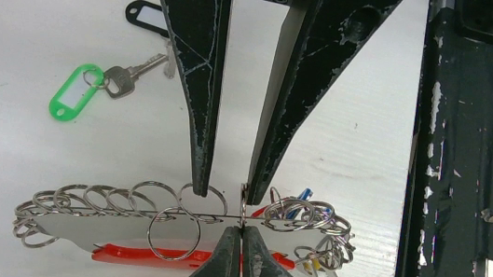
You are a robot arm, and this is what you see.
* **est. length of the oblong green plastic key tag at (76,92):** 5 centimeters
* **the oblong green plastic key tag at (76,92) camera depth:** 26 centimeters
